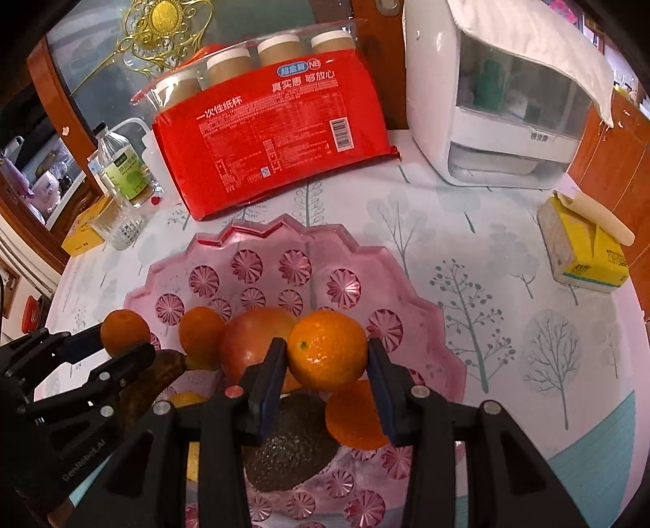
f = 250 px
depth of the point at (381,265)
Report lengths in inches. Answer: 6.2 inches
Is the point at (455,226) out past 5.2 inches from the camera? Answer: Yes
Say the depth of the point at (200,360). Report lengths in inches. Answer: 6.5 inches
